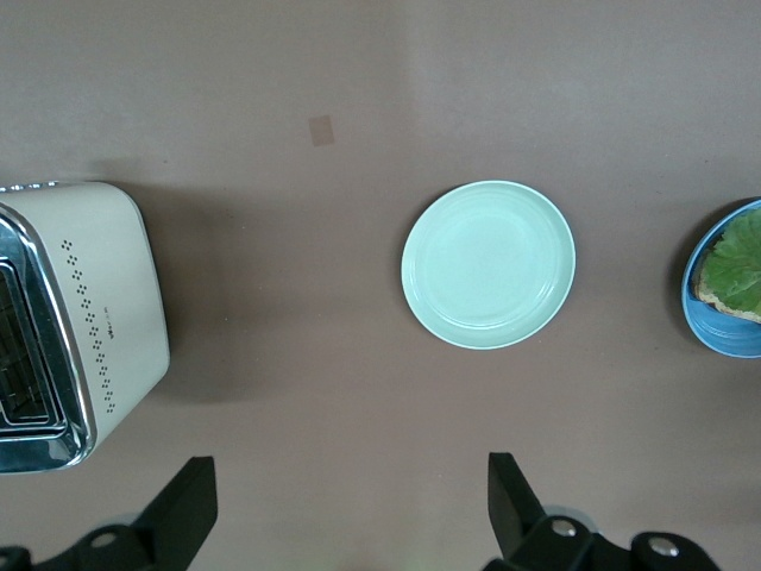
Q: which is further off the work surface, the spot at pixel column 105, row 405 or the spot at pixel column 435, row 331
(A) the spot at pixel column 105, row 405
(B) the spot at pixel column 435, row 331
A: A
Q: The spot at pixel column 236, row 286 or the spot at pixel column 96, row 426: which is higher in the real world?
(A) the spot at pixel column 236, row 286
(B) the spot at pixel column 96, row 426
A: B
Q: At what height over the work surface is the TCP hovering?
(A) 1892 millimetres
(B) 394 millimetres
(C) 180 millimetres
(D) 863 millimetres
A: B
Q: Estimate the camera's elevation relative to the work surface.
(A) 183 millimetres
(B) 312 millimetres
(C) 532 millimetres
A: C
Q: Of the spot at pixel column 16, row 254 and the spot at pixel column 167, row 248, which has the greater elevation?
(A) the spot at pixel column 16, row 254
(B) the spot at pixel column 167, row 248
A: A
